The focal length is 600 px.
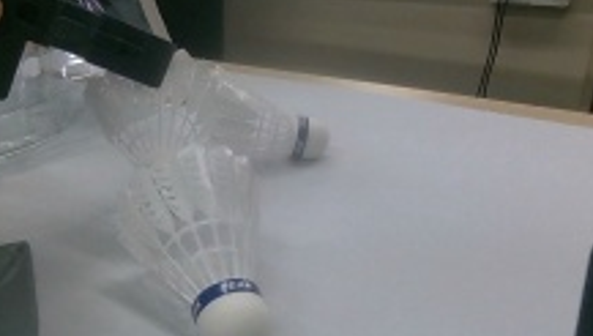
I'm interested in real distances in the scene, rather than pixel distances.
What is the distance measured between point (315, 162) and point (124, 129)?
121mm

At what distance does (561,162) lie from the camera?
0.369 m

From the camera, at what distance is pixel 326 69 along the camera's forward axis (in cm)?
180.4

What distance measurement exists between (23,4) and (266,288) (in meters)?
0.145

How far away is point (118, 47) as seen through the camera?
264 mm

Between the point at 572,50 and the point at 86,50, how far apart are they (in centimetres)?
142.6

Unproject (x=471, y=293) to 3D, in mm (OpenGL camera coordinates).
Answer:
(71, -51, -243)

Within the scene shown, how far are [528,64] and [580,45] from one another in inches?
4.63

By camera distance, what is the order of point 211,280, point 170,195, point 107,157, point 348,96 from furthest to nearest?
1. point 348,96
2. point 107,157
3. point 170,195
4. point 211,280

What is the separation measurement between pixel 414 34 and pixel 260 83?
46.24 inches

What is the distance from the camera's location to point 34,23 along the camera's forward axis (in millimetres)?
222

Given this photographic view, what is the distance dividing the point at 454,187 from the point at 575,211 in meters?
0.061

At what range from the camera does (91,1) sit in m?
0.423

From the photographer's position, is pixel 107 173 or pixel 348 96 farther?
pixel 348 96

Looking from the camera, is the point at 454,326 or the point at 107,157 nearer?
the point at 454,326

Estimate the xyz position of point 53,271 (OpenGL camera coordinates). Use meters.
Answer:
(-0.110, -0.047, -0.257)

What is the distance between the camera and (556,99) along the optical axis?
4.933 feet

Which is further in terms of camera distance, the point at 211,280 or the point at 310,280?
the point at 310,280

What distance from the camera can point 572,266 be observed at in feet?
0.859

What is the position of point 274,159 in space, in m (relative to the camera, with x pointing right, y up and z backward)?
(-0.014, 0.004, -0.369)

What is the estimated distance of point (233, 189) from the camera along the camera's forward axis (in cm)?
23.3

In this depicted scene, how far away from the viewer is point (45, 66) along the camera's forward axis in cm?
46.6

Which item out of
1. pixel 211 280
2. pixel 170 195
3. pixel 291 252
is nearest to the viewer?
pixel 211 280
